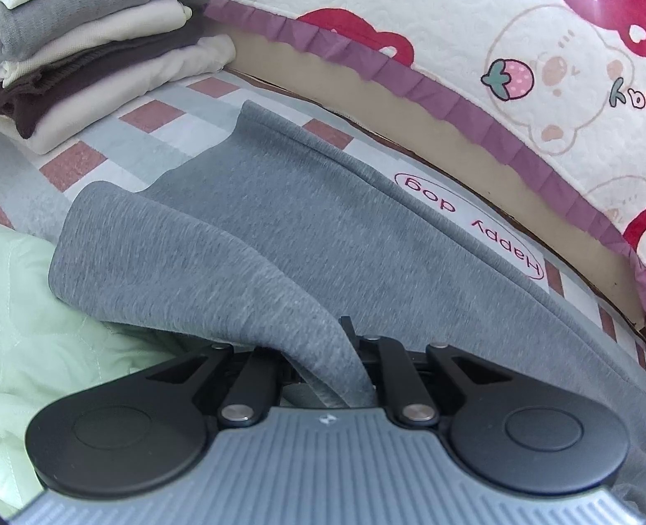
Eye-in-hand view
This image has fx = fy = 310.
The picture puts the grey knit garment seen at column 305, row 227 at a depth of 0.299 meters.
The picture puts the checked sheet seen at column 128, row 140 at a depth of 0.307 meters.
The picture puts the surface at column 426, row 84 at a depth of 0.376 meters.
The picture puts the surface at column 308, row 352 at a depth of 0.097 meters.
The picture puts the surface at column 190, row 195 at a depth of 0.279 meters.
